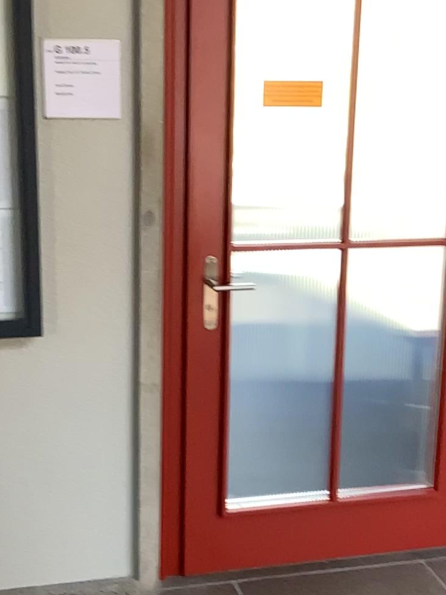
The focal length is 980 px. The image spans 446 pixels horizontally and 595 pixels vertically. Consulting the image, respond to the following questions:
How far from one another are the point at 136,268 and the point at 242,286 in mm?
362

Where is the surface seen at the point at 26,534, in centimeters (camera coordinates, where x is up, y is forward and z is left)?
(-73, 298, 60)

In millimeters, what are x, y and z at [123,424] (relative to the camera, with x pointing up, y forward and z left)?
(-387, 2980, 304)

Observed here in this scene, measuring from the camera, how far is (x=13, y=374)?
113 inches

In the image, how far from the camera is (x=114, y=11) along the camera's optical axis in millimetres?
2699

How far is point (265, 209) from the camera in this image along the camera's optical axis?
2993 millimetres

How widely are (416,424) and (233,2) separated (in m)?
1.54

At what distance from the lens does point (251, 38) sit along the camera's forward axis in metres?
2.88

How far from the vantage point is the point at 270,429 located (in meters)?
3.17

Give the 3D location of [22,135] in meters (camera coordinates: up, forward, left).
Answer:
(0.45, 2.70, 0.55)

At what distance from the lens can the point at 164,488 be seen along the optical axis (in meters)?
3.07

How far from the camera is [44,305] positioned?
2837 millimetres

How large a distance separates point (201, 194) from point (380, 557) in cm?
141

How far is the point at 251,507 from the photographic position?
3.21 metres

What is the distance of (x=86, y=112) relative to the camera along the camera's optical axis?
2.74 meters
